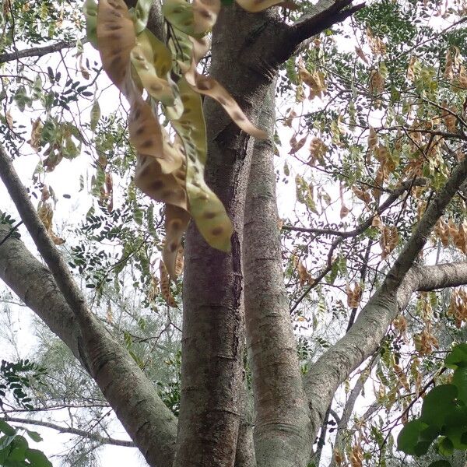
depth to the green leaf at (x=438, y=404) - 1.54 m
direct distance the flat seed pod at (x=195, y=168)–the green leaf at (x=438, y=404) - 0.72 m
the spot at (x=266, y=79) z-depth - 1.52 m
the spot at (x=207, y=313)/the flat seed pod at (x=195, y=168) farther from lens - the spot at (x=207, y=313)
